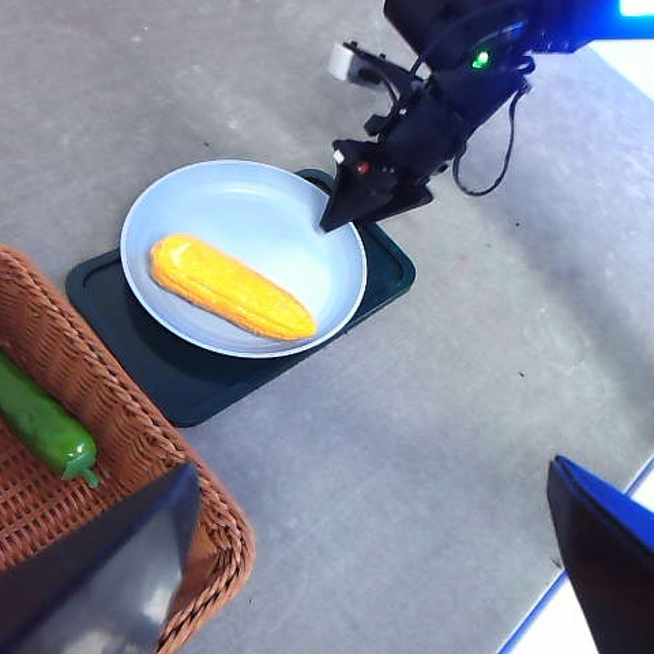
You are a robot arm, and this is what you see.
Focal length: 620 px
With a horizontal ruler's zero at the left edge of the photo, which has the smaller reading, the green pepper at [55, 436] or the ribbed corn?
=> The green pepper.
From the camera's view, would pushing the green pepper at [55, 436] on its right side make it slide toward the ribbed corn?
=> No.
